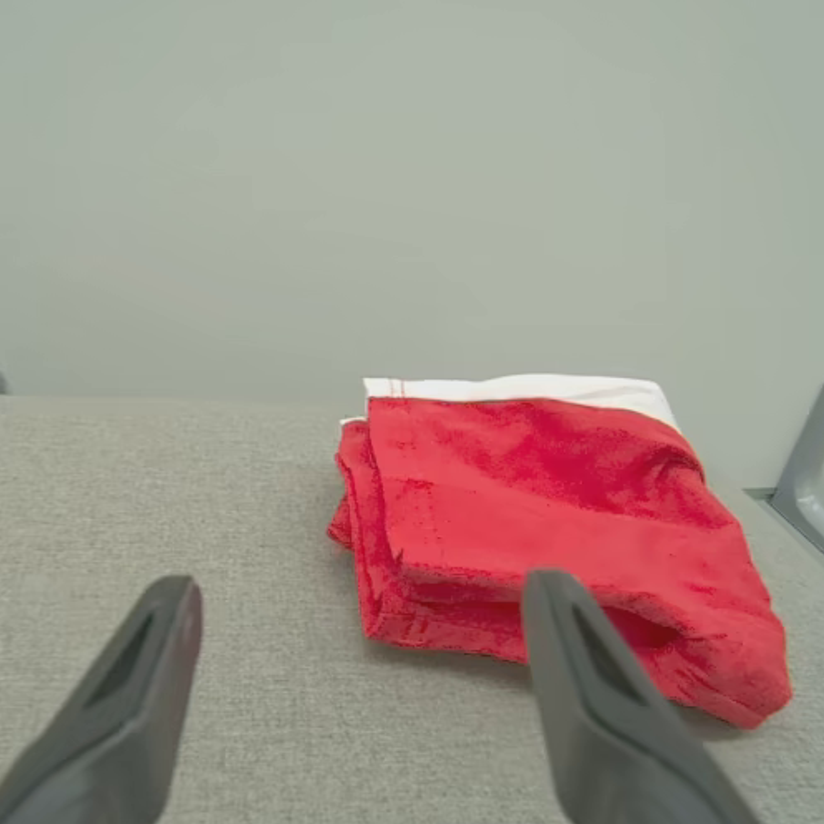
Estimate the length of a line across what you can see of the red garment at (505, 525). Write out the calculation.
Physical span ≈ 15.4 cm
Edge pixels: (346, 488), (763, 587)
Span in pixels = √((763 - 346)² + (587 - 488)²) = 429 px
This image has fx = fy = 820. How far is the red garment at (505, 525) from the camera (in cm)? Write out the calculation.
Distance from the camera = focal length × physical span / span in pixels = 820 × 15.4 / 429 = 29.4 cm
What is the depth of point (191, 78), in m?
0.627
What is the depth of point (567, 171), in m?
0.714
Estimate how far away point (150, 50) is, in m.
0.612
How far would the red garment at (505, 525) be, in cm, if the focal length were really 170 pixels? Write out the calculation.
Distance from the camera = focal length × physical span / span in pixels = 170 × 15.4 / 429 = 6.1 cm
